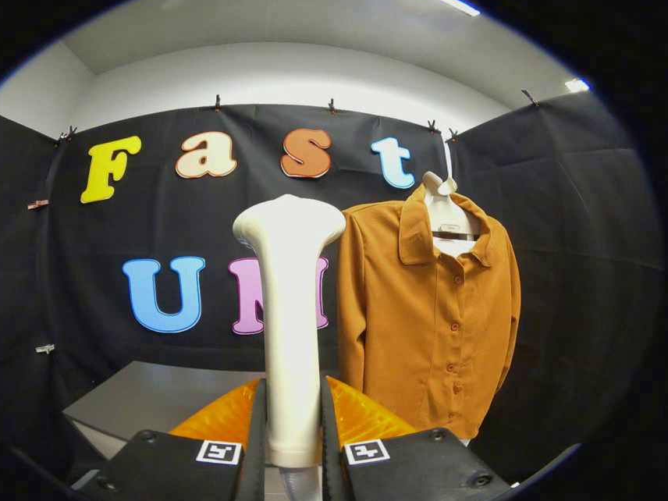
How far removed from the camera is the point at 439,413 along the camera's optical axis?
37.1 cm

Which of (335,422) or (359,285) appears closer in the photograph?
(335,422)

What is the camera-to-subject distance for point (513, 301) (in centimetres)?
46.2

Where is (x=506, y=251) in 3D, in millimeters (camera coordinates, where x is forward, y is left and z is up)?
(470, -383, 8)

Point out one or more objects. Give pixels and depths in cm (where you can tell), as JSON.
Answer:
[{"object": "grey counter", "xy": [142, 399], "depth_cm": 29.4}, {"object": "white hanger", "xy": [445, 208]}, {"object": "clear hose", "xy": [302, 496]}, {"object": "garment steamer", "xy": [290, 325], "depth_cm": 12.9}, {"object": "shirt", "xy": [426, 325], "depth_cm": 39.8}]

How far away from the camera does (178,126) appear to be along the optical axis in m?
0.767

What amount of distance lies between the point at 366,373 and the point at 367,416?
0.324 metres

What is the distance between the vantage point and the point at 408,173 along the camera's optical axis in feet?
3.632

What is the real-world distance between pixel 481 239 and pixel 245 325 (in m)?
0.789

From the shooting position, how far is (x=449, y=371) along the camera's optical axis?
0.391 metres

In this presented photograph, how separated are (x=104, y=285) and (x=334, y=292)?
2.841ft

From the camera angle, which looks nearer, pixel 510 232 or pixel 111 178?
pixel 111 178

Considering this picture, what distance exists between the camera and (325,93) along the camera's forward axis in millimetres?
1025

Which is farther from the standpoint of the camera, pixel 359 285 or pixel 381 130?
pixel 381 130

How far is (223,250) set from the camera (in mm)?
827

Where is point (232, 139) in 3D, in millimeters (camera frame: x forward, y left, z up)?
(854, 374, 510)

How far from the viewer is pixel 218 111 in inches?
32.84

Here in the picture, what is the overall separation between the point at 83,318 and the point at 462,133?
1986mm
